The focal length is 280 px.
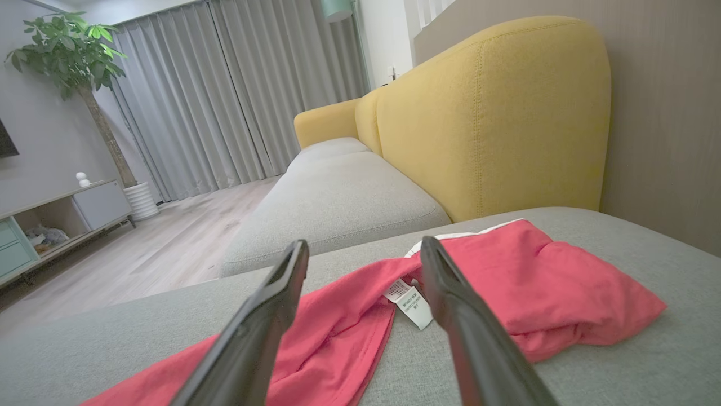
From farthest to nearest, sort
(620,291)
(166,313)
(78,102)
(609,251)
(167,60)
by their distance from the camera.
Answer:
(167,60) > (78,102) > (166,313) > (609,251) > (620,291)

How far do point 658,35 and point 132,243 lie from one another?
290.6 centimetres

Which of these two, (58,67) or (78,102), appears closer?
(58,67)

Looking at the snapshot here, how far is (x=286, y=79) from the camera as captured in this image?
3.28 metres

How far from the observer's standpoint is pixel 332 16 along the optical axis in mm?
2719

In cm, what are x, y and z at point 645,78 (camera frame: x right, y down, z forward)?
(49.4, -25.5, 45.4)

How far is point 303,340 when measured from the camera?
247 mm

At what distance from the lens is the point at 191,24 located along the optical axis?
2976 millimetres

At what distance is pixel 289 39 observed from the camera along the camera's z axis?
3.15 meters

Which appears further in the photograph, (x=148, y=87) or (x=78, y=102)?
(x=148, y=87)

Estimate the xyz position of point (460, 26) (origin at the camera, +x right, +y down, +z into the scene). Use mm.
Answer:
(385, -770, 1056)

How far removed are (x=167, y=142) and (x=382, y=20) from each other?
114.04 inches

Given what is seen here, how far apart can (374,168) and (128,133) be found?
372.3 centimetres

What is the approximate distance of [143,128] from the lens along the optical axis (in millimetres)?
3263

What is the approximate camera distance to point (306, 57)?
10.596 feet

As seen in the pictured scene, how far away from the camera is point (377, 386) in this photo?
21.1 centimetres

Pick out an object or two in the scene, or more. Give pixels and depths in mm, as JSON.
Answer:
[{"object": "low cabinet", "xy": [56, 213], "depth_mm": 2048}, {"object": "label", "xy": [410, 299], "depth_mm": 263}, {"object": "yellow backrest", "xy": [490, 113], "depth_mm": 506}]

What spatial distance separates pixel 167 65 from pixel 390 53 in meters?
2.69
